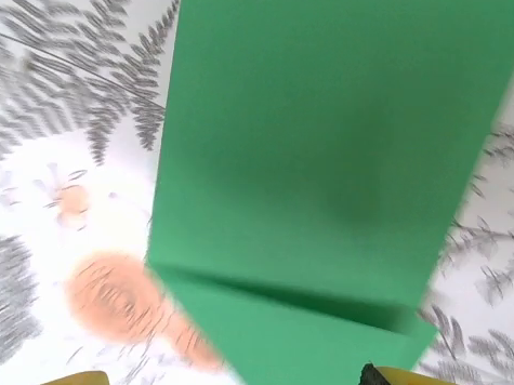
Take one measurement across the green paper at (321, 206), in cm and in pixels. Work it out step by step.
True span ≈ 10.6 cm
Endpoints: (161, 154), (440, 245)
Span in pixels = sqrt((440 - 161)^2 + (245 - 154)^2) = 293 px
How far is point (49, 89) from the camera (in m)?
0.15
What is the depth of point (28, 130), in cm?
15.1
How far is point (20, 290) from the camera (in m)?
0.17
